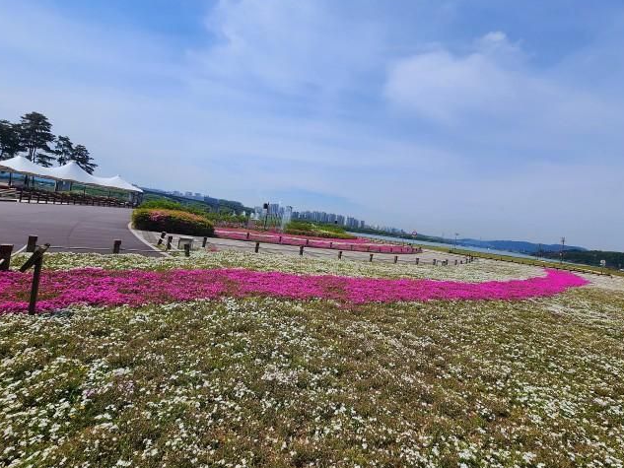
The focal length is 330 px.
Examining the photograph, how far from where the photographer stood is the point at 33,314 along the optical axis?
10011mm

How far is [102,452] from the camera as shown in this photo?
5114 millimetres

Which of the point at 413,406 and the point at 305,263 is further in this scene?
the point at 305,263

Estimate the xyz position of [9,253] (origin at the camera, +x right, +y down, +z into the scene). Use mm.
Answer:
(-12177, 783, 13752)

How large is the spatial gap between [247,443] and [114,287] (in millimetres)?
10483

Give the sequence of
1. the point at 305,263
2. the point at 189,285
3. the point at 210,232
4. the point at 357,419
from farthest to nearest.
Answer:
the point at 210,232, the point at 305,263, the point at 189,285, the point at 357,419

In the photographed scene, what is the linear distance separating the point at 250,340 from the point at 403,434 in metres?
5.03

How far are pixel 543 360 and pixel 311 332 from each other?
791cm

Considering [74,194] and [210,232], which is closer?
[210,232]

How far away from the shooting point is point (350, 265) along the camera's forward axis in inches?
1179

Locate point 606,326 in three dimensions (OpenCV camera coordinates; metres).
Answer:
(15.52, 4.88, 16.69)

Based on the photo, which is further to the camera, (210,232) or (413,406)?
(210,232)

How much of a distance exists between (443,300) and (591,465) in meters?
13.0

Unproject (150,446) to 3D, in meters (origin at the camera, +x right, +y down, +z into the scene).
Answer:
(-2.48, 3.28, 5.29)

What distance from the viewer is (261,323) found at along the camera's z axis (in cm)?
1129

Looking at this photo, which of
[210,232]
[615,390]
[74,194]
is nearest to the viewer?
[615,390]

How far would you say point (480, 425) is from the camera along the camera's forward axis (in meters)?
6.78

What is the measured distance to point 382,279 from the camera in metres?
23.5

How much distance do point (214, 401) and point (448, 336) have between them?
9008 millimetres

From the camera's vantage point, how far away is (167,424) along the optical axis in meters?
5.84

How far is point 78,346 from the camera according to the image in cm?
833

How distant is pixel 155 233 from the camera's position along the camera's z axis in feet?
117

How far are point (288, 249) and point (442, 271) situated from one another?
17.2 m
